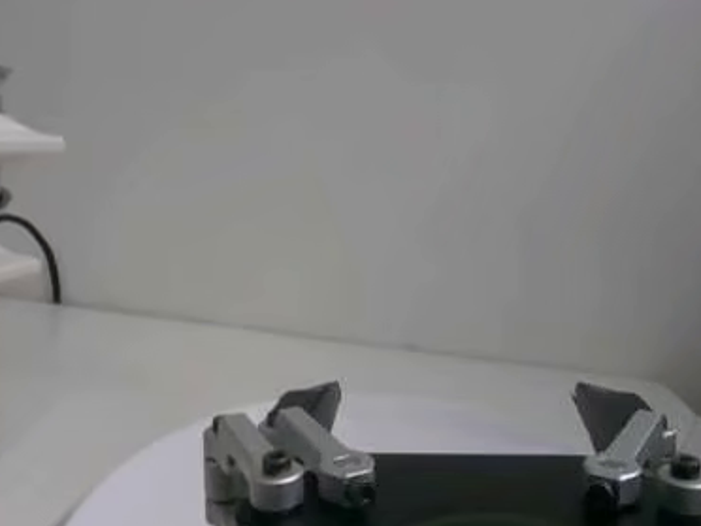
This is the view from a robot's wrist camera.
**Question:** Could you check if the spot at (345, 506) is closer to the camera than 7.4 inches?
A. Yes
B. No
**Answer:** A

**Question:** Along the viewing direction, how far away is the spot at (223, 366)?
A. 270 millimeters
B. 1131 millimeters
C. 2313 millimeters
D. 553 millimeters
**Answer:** D

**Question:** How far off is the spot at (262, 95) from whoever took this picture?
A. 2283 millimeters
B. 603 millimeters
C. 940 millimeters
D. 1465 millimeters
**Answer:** B

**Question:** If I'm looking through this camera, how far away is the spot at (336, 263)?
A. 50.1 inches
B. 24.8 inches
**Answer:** B

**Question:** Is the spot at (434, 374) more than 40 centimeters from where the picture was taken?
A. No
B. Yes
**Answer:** B

